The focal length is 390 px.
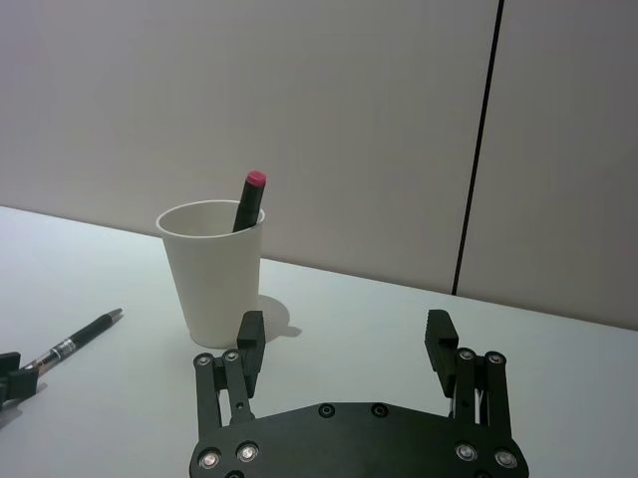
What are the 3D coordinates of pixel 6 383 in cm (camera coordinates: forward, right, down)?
(27.6, -22.4, 10.3)

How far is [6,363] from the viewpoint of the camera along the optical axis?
28.3 cm

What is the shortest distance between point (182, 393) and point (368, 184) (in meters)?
0.27

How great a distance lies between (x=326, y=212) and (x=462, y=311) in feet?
0.60

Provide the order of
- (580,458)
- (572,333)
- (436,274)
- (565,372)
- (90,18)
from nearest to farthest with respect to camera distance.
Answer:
1. (580,458)
2. (565,372)
3. (572,333)
4. (436,274)
5. (90,18)

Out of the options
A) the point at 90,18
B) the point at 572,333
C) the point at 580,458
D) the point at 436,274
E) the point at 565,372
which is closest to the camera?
the point at 580,458

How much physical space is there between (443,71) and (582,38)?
0.354 feet

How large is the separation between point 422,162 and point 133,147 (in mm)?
381

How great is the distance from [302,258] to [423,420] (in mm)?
385

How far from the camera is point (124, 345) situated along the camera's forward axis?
1.136ft

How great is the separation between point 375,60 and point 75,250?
45.3cm

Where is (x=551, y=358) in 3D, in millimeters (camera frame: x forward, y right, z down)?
(340, 202, 105)

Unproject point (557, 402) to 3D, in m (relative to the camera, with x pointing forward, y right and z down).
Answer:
(0.297, 0.181, 0.126)

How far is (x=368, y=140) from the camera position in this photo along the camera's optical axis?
0.41m

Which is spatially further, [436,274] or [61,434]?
[436,274]

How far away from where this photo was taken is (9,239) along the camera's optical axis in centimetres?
55.2

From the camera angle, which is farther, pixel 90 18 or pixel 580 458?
pixel 90 18

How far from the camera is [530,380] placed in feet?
1.04

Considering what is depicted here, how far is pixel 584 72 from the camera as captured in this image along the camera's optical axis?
0.32 metres

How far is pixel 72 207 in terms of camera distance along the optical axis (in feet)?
2.03

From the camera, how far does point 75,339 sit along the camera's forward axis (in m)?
0.34

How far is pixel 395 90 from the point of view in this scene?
1.235ft
